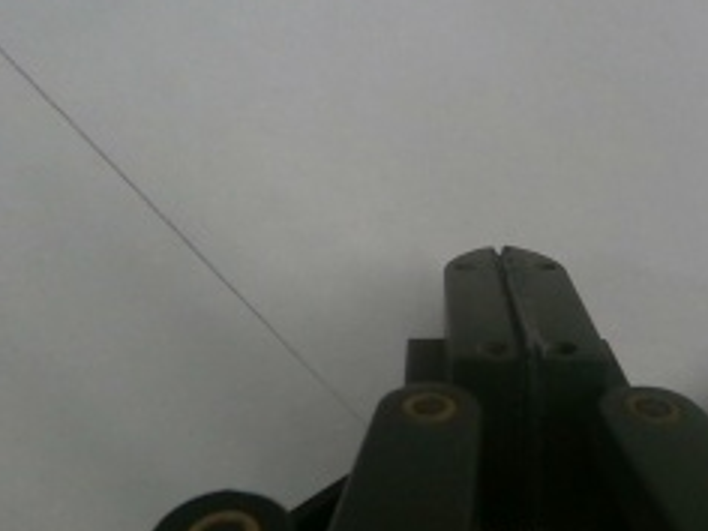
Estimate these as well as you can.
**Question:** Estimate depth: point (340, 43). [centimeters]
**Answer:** 14.2 centimeters

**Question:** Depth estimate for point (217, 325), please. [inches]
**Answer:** 5.3 inches

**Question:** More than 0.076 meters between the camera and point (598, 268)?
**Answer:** Yes

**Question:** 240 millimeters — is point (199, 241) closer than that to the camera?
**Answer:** Yes

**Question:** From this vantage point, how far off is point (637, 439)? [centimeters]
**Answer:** 6.2 centimeters

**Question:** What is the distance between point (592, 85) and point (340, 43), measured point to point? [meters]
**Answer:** 0.054 meters

